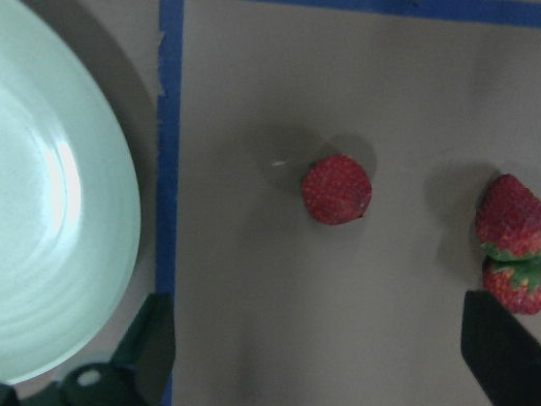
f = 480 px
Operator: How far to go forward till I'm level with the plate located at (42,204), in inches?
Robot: 2.2 inches
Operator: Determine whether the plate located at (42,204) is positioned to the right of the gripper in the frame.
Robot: nope
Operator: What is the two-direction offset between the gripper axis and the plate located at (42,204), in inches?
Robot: left: 4.7 inches and up: 0.9 inches
